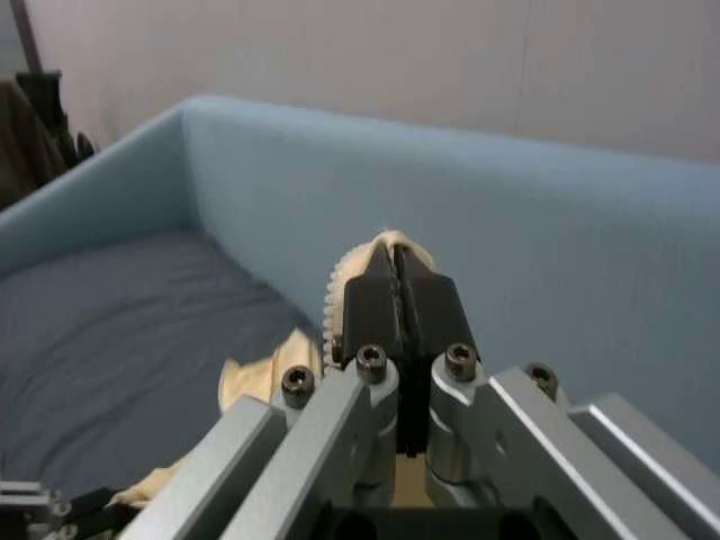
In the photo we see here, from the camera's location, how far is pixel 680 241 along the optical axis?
15.58 inches

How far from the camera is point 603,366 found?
18.63 inches

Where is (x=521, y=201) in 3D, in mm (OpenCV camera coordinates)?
(233, -71, 511)

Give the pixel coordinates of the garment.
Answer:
(259, 377)

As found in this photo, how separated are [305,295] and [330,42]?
1.556ft

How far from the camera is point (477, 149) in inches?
22.13

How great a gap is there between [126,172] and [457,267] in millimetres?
1170

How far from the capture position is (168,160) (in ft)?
4.33

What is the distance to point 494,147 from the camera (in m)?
0.55

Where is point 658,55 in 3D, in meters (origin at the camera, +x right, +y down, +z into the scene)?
(0.399, -0.210, 0.476)

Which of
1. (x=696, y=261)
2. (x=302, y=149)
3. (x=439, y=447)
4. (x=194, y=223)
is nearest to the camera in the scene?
(x=439, y=447)

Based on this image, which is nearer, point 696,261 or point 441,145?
point 696,261

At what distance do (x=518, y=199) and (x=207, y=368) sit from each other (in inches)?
23.35

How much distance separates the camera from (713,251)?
1.239 ft

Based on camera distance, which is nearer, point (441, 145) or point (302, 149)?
point (441, 145)

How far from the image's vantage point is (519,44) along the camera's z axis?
0.59 metres

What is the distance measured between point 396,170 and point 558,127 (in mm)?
265

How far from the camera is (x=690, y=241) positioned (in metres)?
0.39
